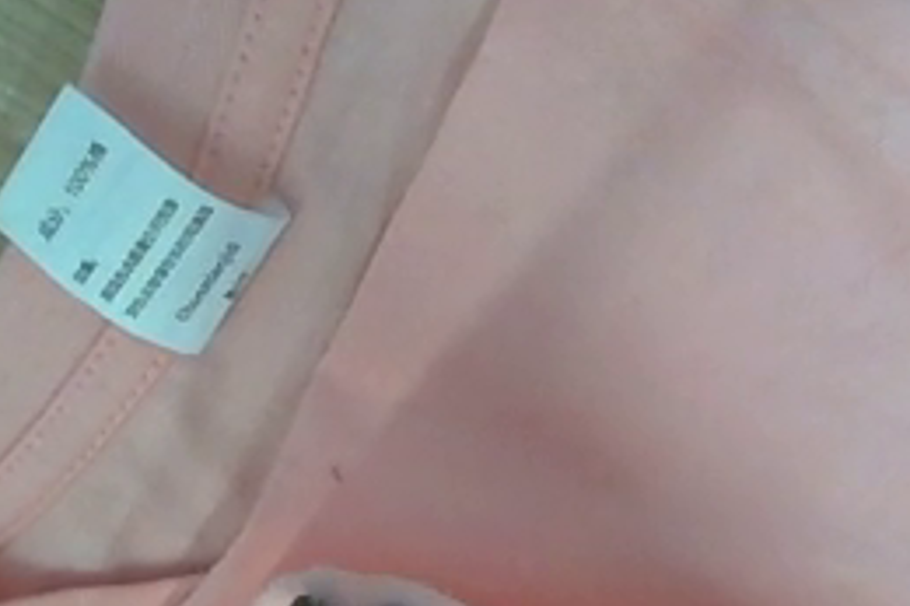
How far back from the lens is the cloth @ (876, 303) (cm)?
19.5 cm
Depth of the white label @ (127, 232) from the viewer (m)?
0.179 m
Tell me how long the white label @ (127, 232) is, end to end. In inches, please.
1.3 in
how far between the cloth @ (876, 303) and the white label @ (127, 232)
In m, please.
0.105 m
